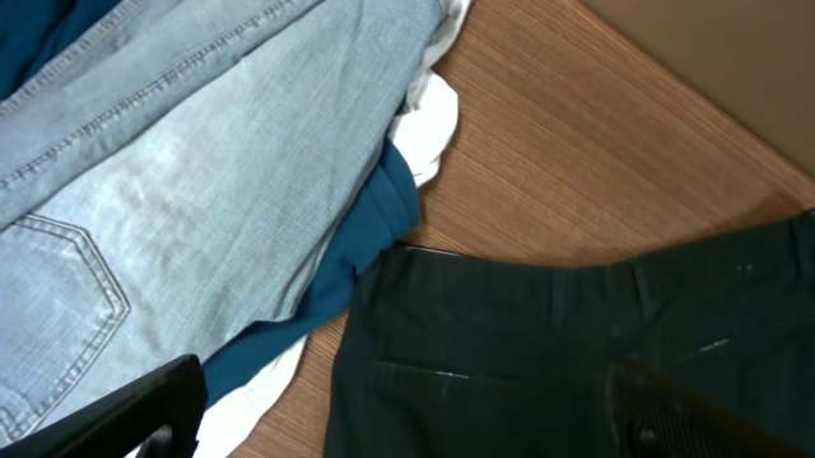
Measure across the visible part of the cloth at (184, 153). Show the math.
True size ≈ 22.4 cm
Opposite edges: (130, 43), (267, 320)
Size in the image = √((267 − 130)² + (320 − 43)²) = 309 px
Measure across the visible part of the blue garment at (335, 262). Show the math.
True size ≈ 21.0 cm
Opposite edges: (230, 391), (410, 172)
Size in the image = √((410 − 230)² + (391 − 172)²) = 283 px
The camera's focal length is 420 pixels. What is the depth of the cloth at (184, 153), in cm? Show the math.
Distance = focal length × true size / size in the image = 420 × 22.4 / 309 = 30.4 cm
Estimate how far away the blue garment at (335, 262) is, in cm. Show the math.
Distance = focal length × true size / size in the image = 420 × 21.0 / 283 = 31.2 cm
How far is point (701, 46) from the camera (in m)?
0.34
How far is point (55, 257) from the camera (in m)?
0.28
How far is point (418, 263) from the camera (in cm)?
34.5
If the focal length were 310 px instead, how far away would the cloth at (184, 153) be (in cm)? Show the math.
Distance = focal length × true size / size in the image = 310 × 22.4 / 309 = 22.5 cm
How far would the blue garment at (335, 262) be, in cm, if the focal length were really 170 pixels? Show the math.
Distance = focal length × true size / size in the image = 170 × 21.0 / 283 = 12.6 cm
